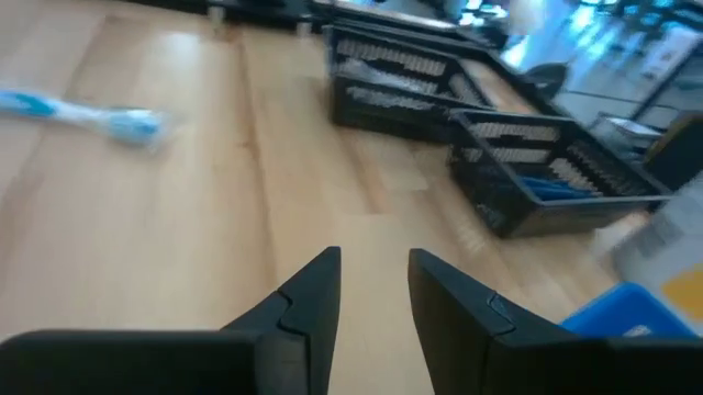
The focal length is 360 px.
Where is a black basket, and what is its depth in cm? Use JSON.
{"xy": [511, 149], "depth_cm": 33.8}
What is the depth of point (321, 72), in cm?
39.9
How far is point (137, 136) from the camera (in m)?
0.240
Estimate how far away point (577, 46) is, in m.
3.631
